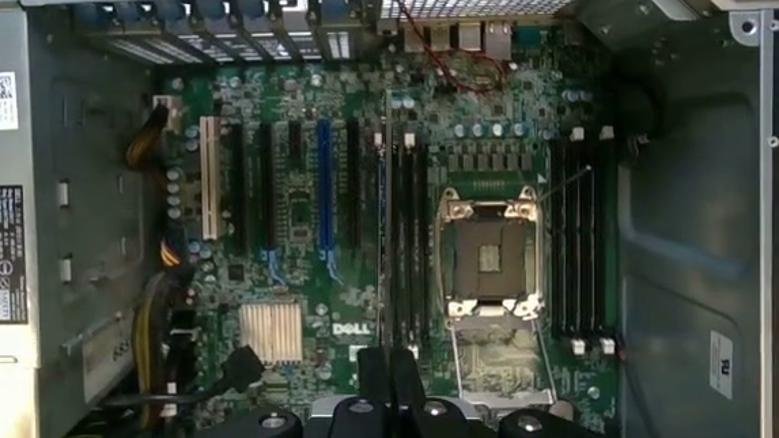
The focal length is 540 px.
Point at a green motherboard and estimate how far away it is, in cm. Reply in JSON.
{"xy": [324, 252], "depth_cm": 37.6}
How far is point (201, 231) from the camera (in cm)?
38.7
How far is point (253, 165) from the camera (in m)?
0.387
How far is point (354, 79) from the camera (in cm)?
38.4
